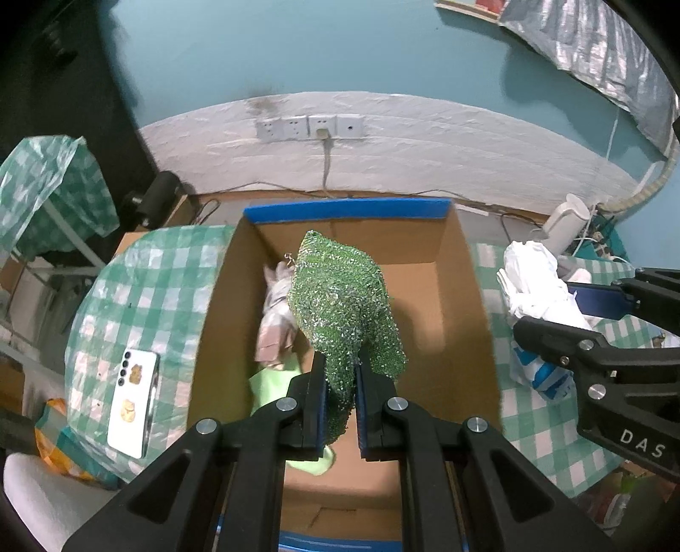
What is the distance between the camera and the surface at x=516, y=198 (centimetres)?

Its depth is about 79.8 centimetres.

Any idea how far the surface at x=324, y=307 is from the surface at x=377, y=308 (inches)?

Just about 1.3 inches.

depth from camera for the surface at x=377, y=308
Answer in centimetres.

It's roughly 12.4 centimetres from the lens.

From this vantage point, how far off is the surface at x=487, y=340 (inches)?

It's roughly 6.5 inches from the lens.

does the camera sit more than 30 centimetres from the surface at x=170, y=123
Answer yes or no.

yes

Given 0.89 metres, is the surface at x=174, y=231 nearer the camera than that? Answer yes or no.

yes

